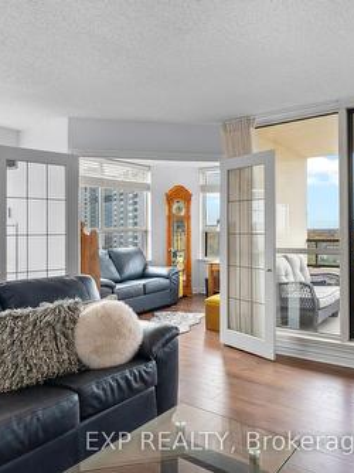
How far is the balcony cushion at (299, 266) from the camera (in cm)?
444.5
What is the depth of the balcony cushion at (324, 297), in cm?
452.0
